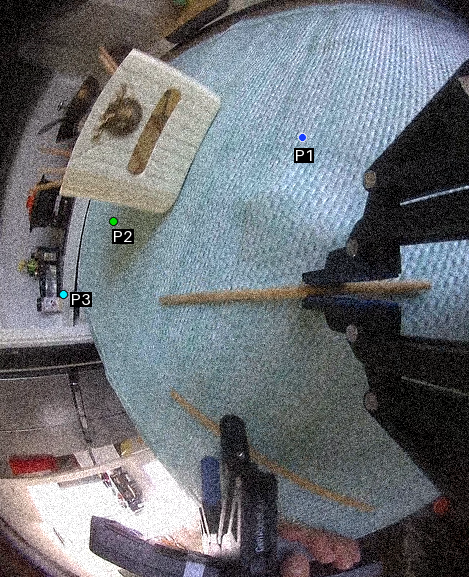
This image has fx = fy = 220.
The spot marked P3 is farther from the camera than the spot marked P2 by 21.9 cm.
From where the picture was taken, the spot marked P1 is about 12.7 cm away.
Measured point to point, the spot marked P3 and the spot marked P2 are 46.8 cm apart.
